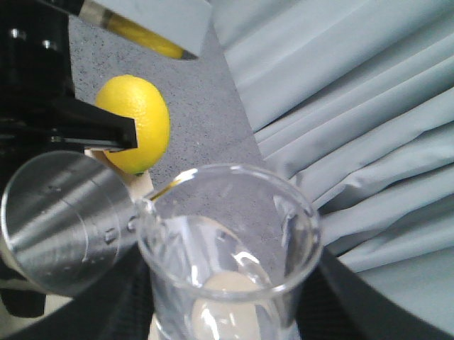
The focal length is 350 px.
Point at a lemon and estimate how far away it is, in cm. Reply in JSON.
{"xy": [128, 95], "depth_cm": 28.0}
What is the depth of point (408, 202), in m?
0.494
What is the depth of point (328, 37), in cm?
59.7
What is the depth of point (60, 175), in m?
0.113
